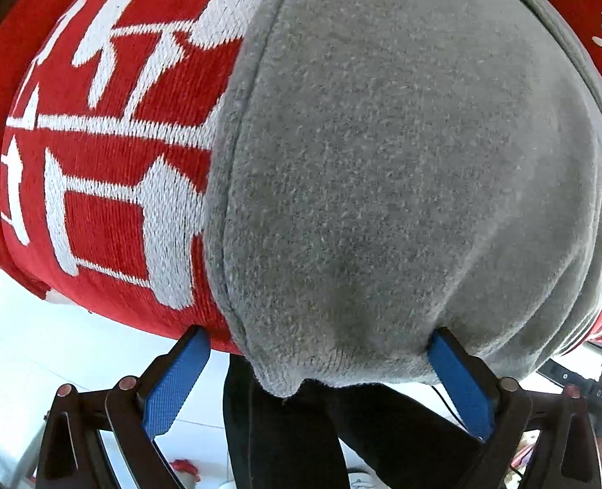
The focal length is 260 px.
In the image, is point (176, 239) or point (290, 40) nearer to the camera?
point (290, 40)

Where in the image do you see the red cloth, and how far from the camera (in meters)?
[103, 175], 0.084 meters

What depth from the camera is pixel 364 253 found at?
92 millimetres

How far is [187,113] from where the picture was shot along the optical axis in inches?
3.10

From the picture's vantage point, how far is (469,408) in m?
0.063

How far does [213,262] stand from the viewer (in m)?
0.089

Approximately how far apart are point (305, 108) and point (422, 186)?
4.6 centimetres

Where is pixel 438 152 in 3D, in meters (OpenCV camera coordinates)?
(0.046, -0.032, 0.077)

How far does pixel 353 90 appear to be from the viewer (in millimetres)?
69

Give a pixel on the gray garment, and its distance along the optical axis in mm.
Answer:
(379, 175), 79 mm

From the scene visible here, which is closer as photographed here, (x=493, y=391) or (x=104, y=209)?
(x=493, y=391)

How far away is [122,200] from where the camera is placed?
89 millimetres

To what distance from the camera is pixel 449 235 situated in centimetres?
8.8

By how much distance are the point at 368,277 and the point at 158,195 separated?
8.6cm

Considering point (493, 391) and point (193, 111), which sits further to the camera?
point (193, 111)

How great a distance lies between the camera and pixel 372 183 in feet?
0.263

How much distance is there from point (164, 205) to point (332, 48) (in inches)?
3.16

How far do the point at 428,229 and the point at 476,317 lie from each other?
63 millimetres

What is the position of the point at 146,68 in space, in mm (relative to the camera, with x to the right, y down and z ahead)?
(-60, -67, 70)
